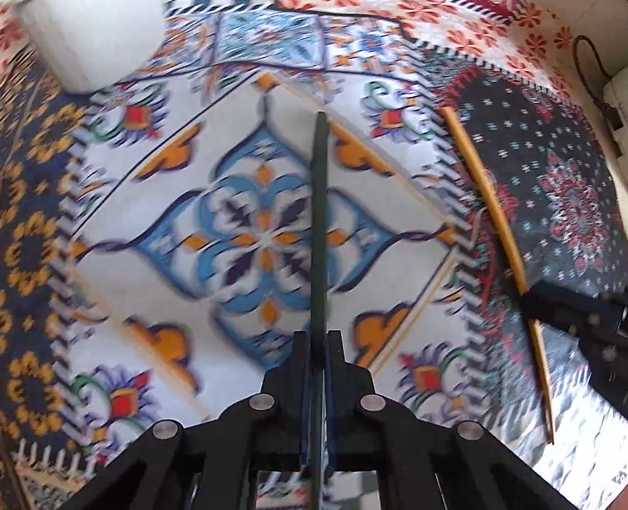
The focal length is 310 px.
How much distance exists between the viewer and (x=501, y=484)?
4.3 cm

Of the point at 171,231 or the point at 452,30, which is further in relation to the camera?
the point at 452,30

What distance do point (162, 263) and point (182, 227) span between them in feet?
0.060

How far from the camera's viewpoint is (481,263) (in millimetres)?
153

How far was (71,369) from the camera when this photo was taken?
4.10 inches

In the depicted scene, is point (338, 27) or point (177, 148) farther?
point (338, 27)

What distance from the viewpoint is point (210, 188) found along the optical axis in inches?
5.32

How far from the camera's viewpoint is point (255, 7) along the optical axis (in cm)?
16.8

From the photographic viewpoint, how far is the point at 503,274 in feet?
0.507

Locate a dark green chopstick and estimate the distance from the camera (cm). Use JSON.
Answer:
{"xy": [318, 219], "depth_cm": 14.1}

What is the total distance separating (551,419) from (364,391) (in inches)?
6.64

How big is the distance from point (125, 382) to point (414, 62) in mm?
253

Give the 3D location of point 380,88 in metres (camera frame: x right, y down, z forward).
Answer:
(0.040, -0.101, 0.167)

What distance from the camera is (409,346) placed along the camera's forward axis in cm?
13.5

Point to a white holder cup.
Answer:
(95, 16)

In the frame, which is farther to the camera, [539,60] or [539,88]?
[539,60]

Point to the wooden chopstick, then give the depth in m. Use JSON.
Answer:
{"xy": [485, 194], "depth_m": 0.162}

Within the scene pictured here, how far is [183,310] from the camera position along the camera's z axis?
0.122m

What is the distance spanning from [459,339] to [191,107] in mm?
182

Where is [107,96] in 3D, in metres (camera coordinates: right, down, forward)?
(-0.120, -0.093, 0.136)
